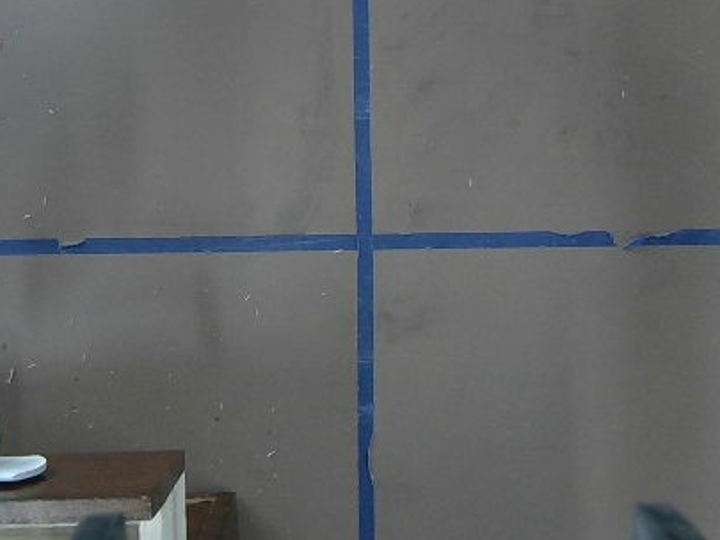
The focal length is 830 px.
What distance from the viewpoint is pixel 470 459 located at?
523mm

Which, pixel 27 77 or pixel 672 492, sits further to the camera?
pixel 672 492

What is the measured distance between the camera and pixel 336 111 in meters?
0.51

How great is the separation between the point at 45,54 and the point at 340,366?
26.7cm

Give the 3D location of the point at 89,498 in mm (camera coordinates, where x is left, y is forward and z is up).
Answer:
(113, 343, -95)

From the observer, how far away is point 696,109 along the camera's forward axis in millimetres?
518

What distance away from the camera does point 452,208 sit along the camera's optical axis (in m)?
0.51

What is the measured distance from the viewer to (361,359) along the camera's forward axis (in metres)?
0.52

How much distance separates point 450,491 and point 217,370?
0.534 ft

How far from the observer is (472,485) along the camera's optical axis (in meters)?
0.52

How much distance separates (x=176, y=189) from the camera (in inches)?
19.84

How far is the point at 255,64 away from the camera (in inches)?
19.77

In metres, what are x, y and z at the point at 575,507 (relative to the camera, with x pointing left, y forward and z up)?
(-0.133, 0.528, -0.147)

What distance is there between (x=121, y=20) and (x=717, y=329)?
0.41 m

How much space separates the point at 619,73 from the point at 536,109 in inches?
2.20

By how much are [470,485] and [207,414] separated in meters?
0.17

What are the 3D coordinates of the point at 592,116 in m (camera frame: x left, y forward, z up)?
(-0.143, 0.515, 0.095)

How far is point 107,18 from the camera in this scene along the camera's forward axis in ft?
1.63

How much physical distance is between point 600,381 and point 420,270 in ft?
0.43
